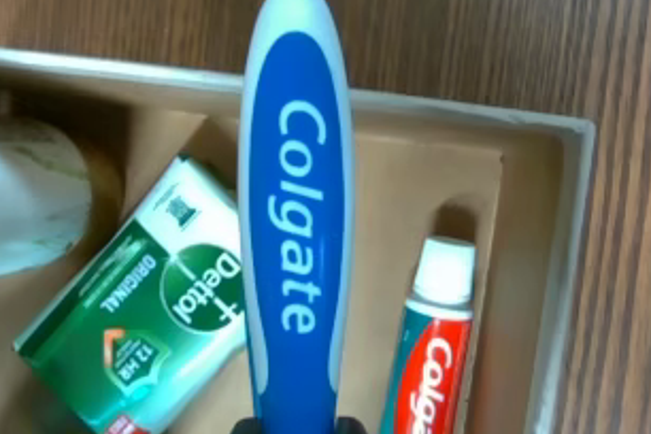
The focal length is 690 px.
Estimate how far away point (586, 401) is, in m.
0.23
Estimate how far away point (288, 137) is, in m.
0.08
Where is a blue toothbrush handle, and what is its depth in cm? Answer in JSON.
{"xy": [296, 107], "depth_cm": 7.6}
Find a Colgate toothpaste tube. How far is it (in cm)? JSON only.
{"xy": [435, 337], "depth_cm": 21.2}
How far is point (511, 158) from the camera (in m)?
0.22
